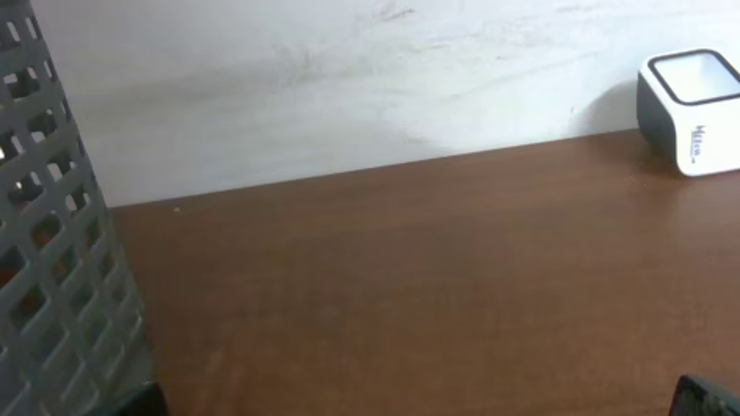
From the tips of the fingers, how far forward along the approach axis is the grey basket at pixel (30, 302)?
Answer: For the fingertips to be even with the grey basket at pixel (30, 302), the arm must advance 0.140 m.
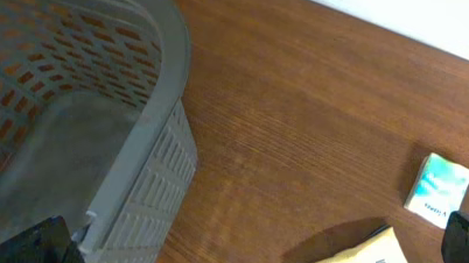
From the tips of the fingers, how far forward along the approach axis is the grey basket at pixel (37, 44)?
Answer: For the fingertips to be even with the grey basket at pixel (37, 44), the arm must advance 0.343 m.
